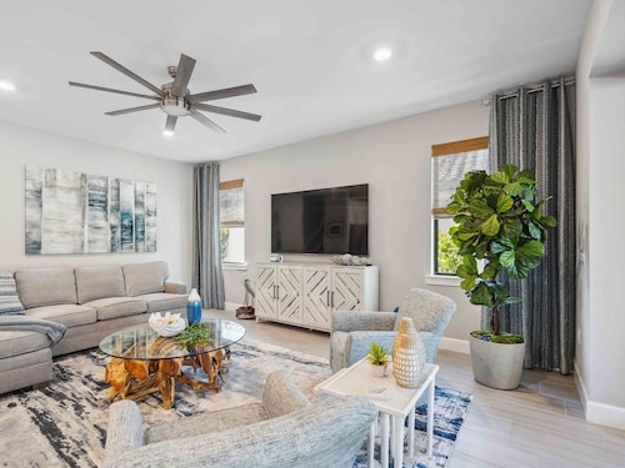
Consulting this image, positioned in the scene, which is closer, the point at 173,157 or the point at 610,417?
the point at 610,417

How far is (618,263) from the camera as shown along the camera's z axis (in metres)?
2.31

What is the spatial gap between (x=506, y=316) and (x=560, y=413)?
989 millimetres

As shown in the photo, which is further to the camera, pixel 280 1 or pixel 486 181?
pixel 486 181

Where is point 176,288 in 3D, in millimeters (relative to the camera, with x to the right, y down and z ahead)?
(-1939, 782, 4722)

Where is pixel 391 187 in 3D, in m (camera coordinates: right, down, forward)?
(0.95, -0.56, 4.20)

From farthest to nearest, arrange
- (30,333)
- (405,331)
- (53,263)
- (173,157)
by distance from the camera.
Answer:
(173,157) > (53,263) > (30,333) > (405,331)

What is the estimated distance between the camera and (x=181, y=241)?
5964 millimetres

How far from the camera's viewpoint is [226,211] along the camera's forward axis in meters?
5.88

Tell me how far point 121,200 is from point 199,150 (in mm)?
1382

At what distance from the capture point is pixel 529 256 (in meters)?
2.73

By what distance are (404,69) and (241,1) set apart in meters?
1.48

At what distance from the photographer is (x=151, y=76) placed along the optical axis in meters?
2.91

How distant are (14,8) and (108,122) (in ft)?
6.57

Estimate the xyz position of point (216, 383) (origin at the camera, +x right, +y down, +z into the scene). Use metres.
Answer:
(-0.80, 1.25, 2.77)

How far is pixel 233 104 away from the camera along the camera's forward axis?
354cm

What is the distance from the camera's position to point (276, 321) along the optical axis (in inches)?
188

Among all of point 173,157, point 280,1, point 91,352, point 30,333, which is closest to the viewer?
point 280,1

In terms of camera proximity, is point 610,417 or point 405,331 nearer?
point 405,331

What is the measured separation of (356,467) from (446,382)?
143cm

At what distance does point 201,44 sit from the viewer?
2483mm

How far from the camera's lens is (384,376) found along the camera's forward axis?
70.2 inches

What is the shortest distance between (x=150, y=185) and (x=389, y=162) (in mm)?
3745
